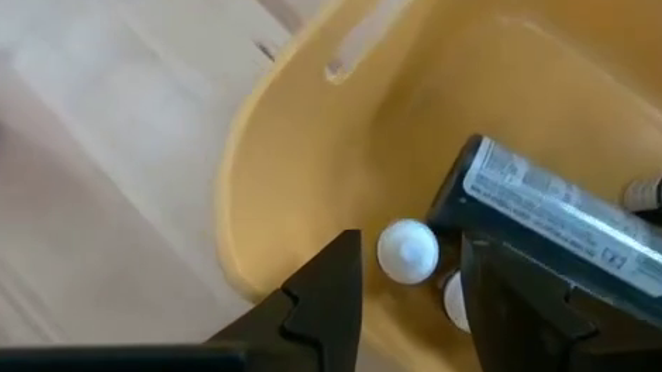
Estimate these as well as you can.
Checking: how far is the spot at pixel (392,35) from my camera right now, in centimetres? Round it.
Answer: 13 centimetres
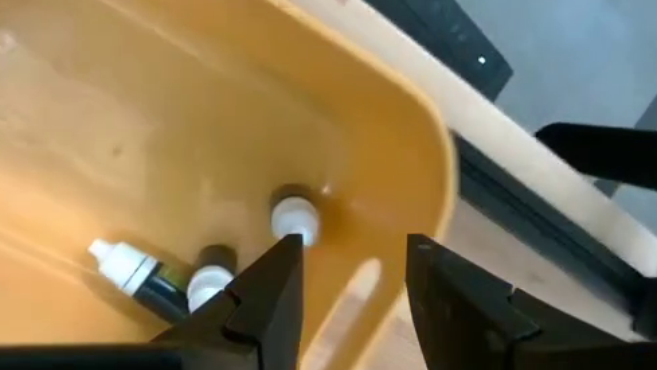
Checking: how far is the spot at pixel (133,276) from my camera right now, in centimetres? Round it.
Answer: 17 centimetres
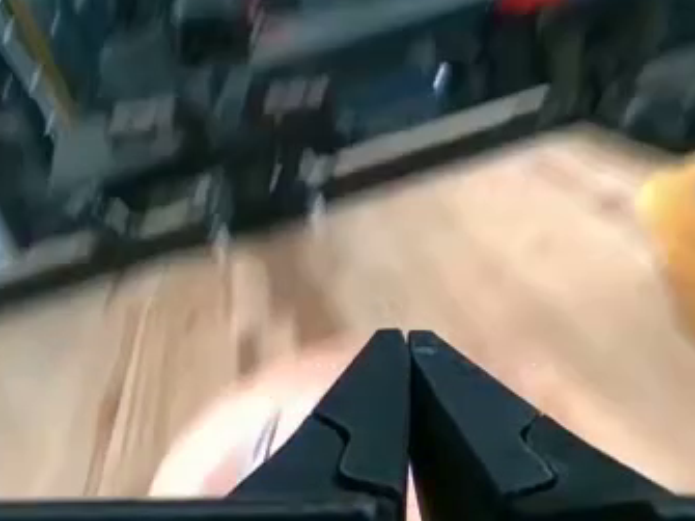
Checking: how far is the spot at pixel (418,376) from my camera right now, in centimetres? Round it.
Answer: 9 centimetres
